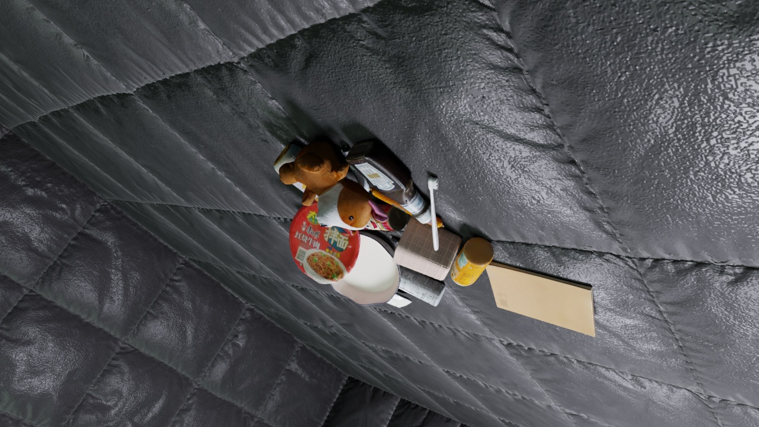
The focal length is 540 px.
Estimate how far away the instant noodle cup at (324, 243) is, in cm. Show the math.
Edge pixels: (290, 225), (353, 266)
Physical span ≈ 17.5 cm
Span in pixels = √((353 − 290)² + (266 − 225)²) = 75 px
Distance = focal length × physical span ÷ span in pixels = 540 × 17.5 ÷ 75 = 126.0 cm
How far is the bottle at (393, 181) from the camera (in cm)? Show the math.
Edge pixels: (354, 144), (430, 221)
Physical span ≈ 19.3 cm
Span in pixels = √((430 − 354)² + (221 − 144)²) = 108 px
Distance = focal length × physical span ÷ span in pixels = 540 × 19.3 ÷ 108 = 96.5 cm
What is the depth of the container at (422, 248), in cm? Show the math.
Edge pixels: (400, 238), (454, 259)
Physical span ≈ 11.7 cm
Span in pixels = √((454 − 400)² + (259 − 238)²) = 58 px
Distance = focal length × physical span ÷ span in pixels = 540 × 11.7 ÷ 58 = 108.9 cm
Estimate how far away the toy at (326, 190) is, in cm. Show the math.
Edge pixels: (301, 148), (363, 229)
Physical span ≈ 18.9 cm
Span in pixels = √((363 − 301)² + (229 − 148)²) = 102 px
Distance = focal length × physical span ÷ span in pixels = 540 × 18.9 ÷ 102 = 100.1 cm
